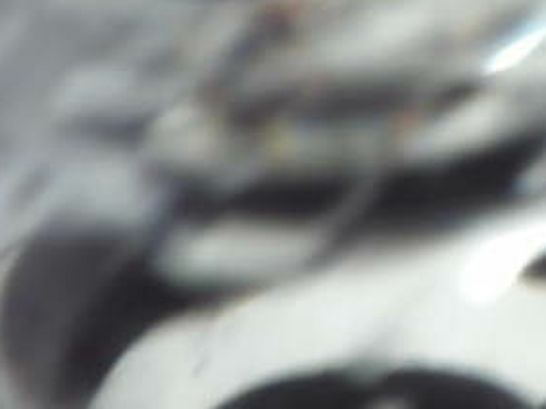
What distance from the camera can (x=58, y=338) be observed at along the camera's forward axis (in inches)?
8.50

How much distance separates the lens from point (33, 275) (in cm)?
23.4

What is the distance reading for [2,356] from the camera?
21.7 cm

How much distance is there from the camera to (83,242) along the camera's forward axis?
0.240 m

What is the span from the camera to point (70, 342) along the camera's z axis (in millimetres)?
214

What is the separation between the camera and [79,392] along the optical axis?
202 mm

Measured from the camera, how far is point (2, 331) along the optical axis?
0.730ft

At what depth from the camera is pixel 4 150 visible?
0.878 feet

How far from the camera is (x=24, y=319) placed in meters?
0.223
